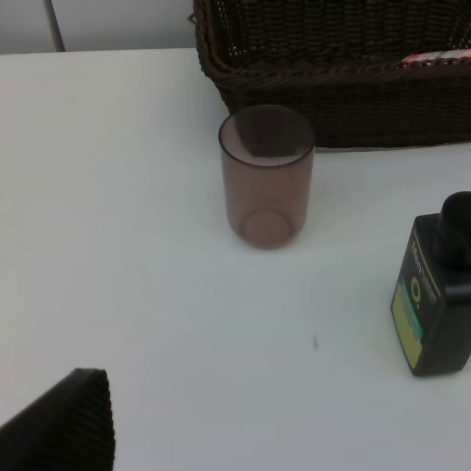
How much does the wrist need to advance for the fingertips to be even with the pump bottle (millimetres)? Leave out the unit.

194

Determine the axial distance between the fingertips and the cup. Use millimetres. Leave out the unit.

287

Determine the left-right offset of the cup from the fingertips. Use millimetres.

12 to the left

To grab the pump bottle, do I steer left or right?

right

